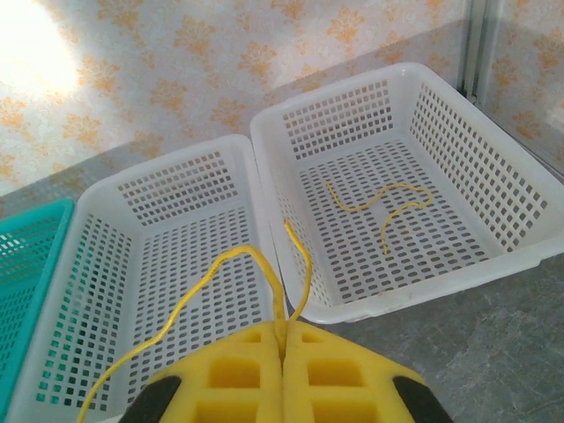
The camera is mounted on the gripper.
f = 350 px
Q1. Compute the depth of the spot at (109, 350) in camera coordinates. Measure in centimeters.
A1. About 41.5 cm

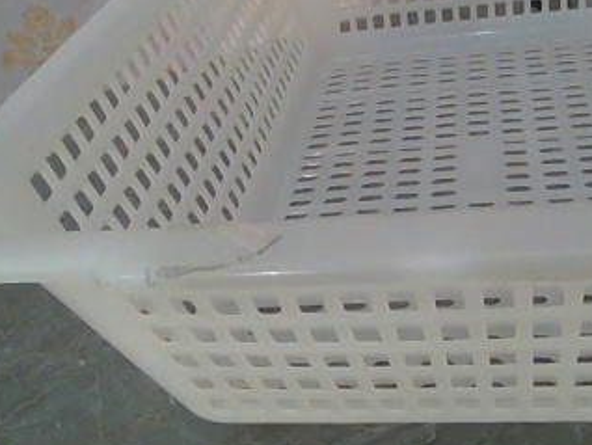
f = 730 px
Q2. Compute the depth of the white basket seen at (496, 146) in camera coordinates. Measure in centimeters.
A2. About 32.6 cm

